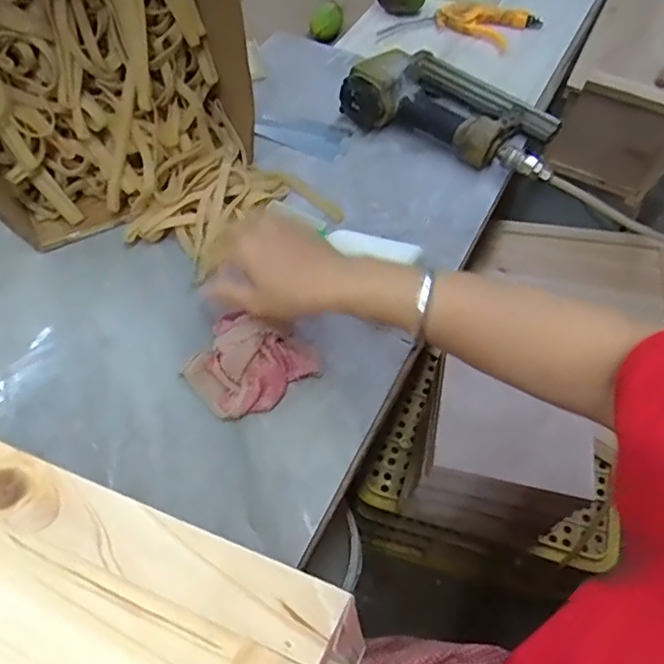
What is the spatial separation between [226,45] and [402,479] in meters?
0.623

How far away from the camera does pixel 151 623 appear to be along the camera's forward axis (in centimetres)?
20.3

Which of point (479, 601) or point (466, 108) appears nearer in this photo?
point (466, 108)

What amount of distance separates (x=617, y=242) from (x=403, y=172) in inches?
22.44

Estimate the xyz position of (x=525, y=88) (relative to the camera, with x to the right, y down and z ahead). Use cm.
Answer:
(27.2, -34.1, 78.7)

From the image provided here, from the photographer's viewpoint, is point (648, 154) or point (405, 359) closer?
point (405, 359)

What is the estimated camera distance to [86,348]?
542 mm

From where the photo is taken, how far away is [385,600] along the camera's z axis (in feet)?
3.380

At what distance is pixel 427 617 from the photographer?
102.2cm

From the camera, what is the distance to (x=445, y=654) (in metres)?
0.469

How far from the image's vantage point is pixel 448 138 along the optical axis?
0.680 m

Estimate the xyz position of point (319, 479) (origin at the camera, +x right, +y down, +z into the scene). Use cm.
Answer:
(-1.1, 12.8, 48.0)

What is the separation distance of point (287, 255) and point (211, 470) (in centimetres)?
19.5

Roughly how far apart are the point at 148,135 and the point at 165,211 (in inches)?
3.16

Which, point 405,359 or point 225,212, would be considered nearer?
point 405,359

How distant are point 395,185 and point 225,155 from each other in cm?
19.8

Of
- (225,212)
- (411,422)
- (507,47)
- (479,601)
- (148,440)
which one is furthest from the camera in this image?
(479,601)

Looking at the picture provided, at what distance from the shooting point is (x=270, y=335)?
50.5 cm

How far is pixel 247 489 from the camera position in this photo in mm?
469

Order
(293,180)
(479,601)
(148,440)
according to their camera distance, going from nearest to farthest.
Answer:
(148,440) → (293,180) → (479,601)

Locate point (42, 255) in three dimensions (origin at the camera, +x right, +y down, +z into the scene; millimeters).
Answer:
(-313, -83, 610)

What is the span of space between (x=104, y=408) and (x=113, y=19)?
14.65 inches

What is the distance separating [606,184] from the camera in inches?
42.12
